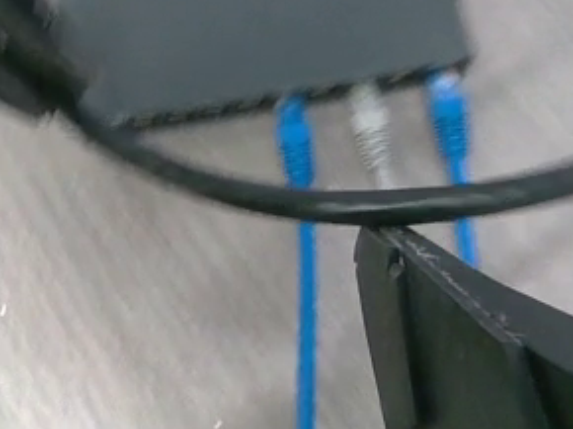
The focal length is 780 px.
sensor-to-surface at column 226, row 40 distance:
300 mm
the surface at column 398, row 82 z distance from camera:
317 mm
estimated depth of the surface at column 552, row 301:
304 mm
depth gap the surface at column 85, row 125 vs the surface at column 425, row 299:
55 mm
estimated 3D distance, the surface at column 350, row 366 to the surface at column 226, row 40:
132 mm
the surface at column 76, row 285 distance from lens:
298 mm
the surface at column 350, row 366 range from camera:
295 mm
